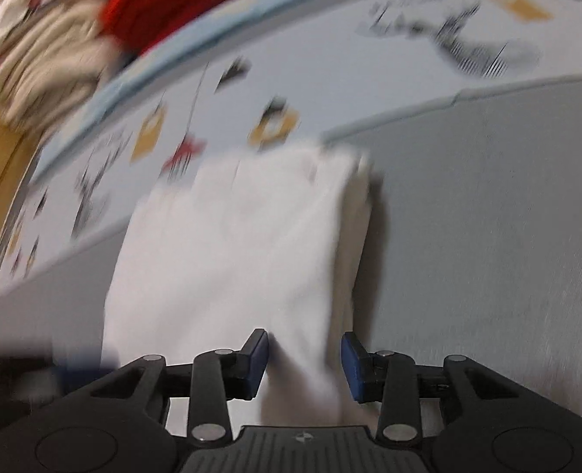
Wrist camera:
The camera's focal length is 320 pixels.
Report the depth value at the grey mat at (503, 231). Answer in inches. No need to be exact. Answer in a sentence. The distance between the lens and the grey mat at (503, 231) is 8 inches.
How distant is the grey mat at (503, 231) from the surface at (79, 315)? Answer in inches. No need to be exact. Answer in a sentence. Taking depth into account, the surface at (79, 315) and the grey mat at (503, 231) are 20 inches apart.
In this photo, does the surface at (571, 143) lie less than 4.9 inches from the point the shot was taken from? nope
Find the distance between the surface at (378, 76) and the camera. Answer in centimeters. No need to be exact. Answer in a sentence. In this image, the depth of the surface at (378, 76) is roughly 33 centimeters.
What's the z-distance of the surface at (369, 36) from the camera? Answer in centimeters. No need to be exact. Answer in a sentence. Looking through the camera, the surface at (369, 36) is about 37 centimeters away.
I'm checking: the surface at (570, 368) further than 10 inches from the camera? nope
